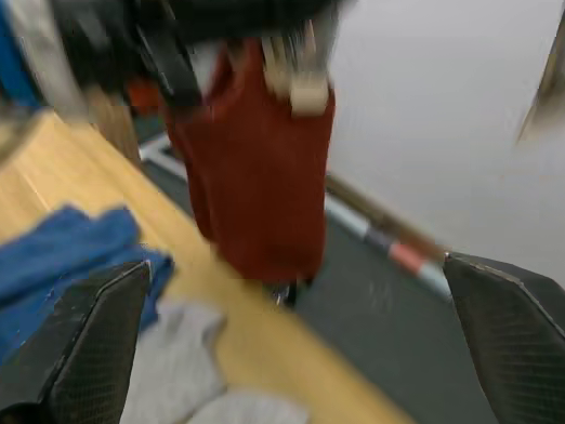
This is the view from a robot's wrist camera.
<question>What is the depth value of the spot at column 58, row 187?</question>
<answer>Roughly 467 millimeters.</answer>
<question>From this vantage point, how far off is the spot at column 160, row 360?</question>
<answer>Roughly 313 millimeters.</answer>
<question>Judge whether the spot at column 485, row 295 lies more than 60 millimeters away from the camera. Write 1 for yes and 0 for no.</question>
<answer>1</answer>
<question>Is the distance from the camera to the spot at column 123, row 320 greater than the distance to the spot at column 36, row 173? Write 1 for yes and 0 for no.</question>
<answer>0</answer>
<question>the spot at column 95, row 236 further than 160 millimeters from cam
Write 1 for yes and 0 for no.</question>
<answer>1</answer>
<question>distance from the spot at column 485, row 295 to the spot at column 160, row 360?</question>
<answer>Roughly 278 millimeters.</answer>
